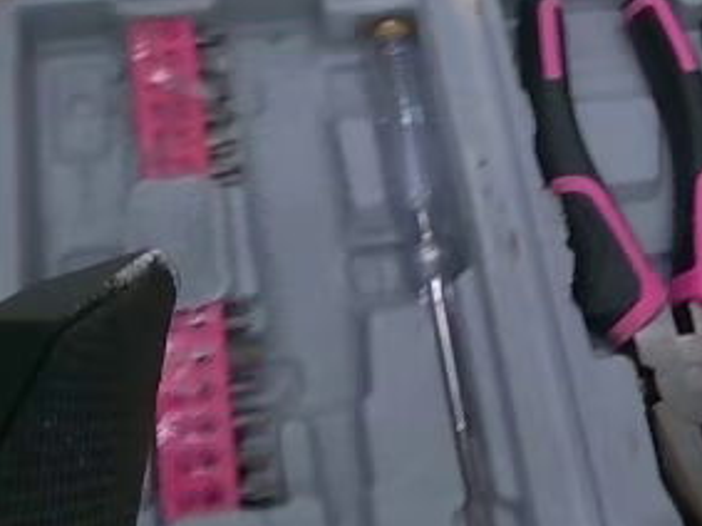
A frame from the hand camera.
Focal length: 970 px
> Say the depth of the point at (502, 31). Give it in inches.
roughly 10.1 in
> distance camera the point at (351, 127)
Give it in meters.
roughly 0.251 m
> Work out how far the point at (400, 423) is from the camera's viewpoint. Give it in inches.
roughly 8.7 in
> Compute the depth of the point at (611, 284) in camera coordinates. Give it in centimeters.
roughly 23.4 cm
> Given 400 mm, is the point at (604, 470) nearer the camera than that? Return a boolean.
true
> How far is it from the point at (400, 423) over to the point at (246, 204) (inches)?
roughly 2.6 in
